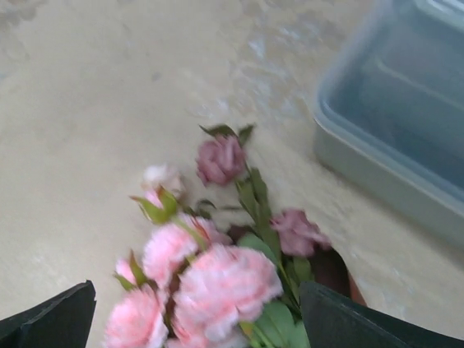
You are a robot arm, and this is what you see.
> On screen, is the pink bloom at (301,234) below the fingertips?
nope
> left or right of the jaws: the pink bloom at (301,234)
right
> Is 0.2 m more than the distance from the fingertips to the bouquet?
yep
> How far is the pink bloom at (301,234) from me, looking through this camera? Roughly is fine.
roughly 0.27 m
